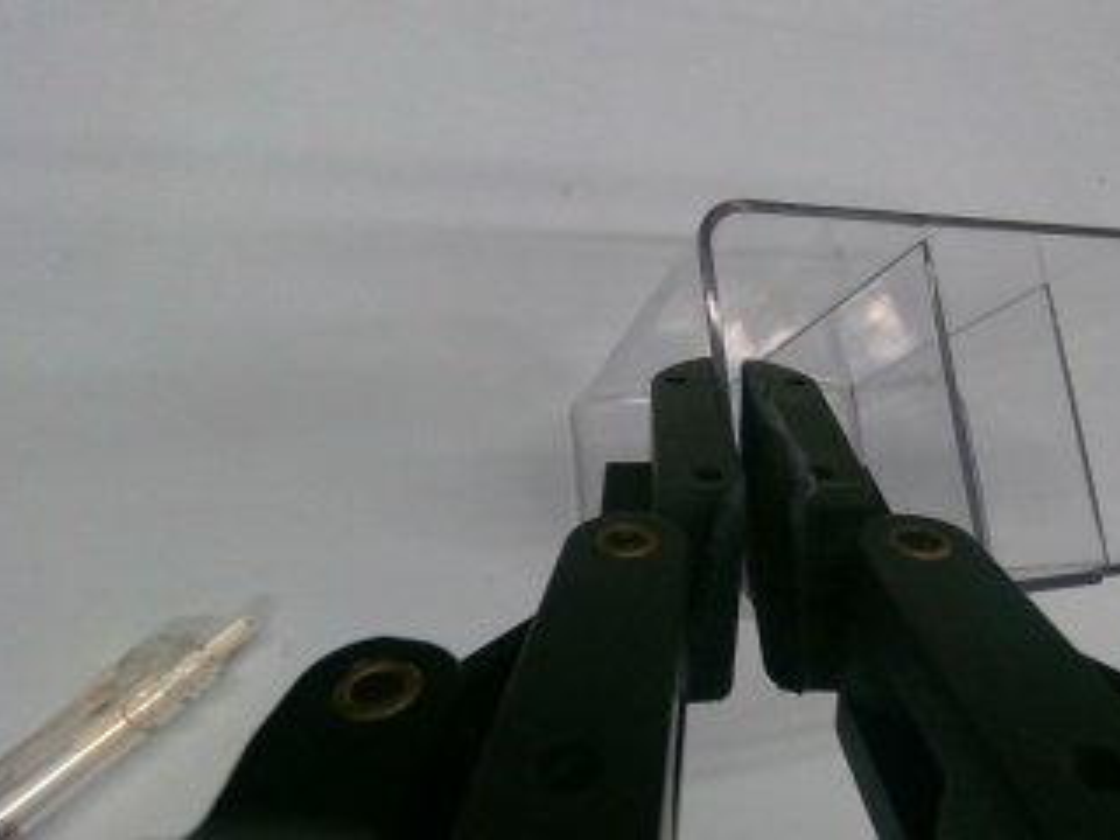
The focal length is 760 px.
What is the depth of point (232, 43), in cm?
20.0
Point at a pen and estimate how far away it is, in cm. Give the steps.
Location: (110, 719)
Opposite edges: (81, 696), (125, 751)
Span in the image = sqrt((125 - 81)^2 + (751 - 696)^2) = 70 px
True span ≈ 1.5 cm
Depth = focal length * true span / span in the image = 760 * 1.5 / 70 = 16.3 cm
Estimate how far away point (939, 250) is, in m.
0.134
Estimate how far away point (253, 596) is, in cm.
17.2
